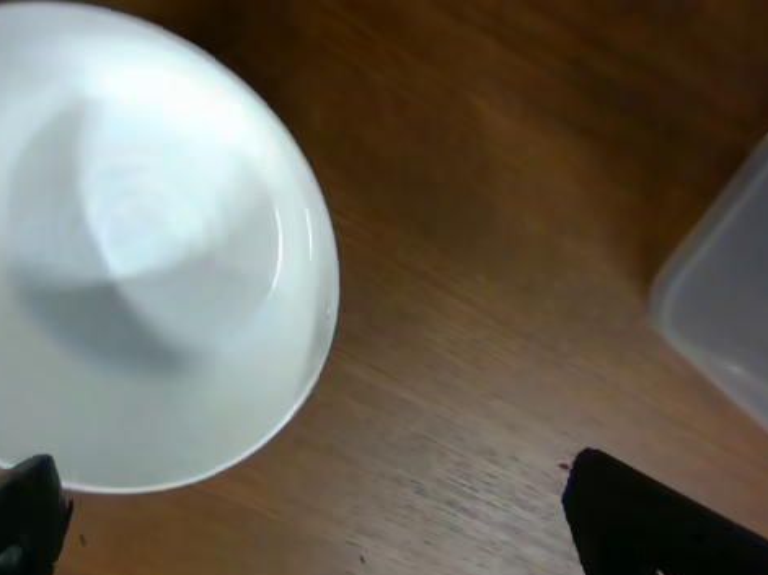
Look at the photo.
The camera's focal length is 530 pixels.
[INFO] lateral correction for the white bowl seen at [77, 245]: left
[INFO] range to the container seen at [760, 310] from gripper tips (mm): 169
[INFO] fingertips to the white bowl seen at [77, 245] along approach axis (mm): 88
